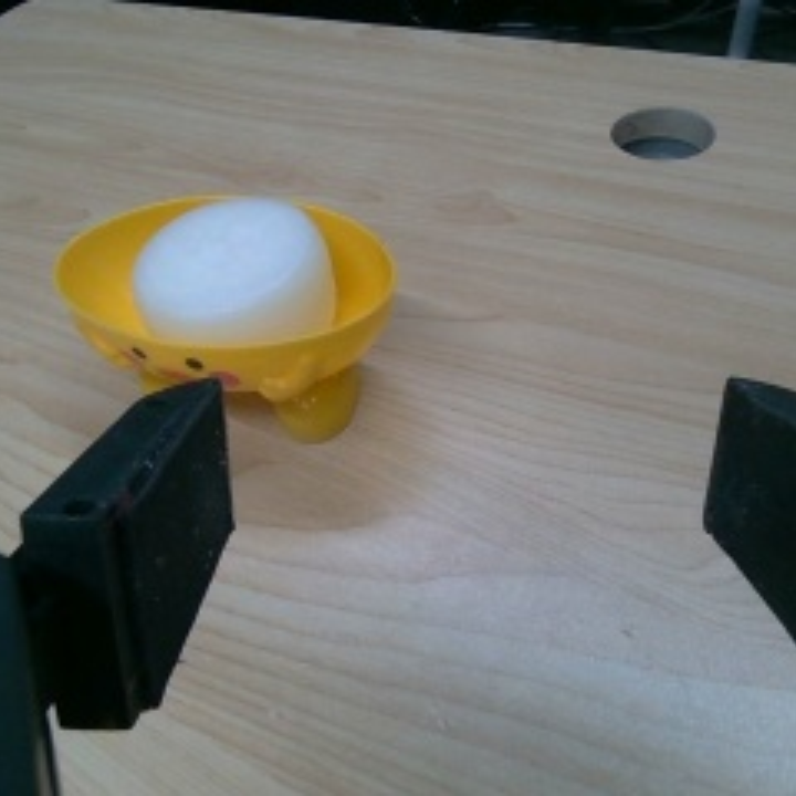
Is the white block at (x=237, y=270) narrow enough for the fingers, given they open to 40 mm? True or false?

false

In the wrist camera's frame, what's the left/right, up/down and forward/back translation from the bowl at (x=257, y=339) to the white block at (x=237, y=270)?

left 7 mm / up 22 mm / forward 3 mm

